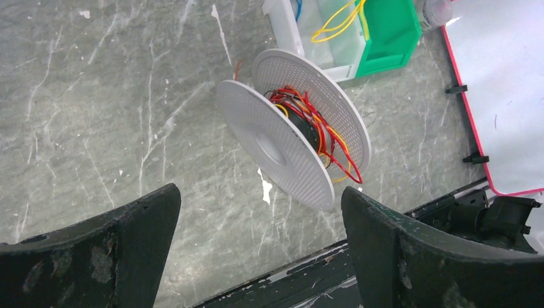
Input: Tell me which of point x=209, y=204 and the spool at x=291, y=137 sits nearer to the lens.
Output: the spool at x=291, y=137
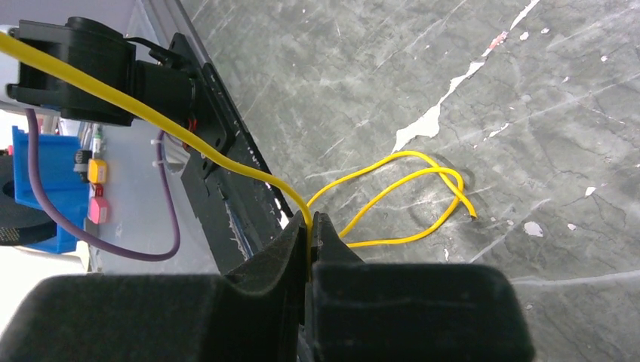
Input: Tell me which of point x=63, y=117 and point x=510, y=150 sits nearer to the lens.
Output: point x=510, y=150
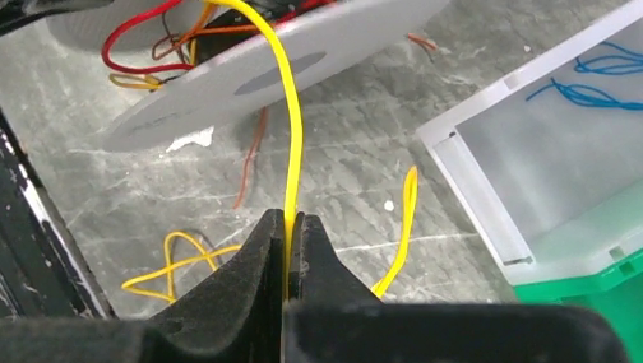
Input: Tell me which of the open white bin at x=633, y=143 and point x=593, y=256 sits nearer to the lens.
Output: point x=593, y=256
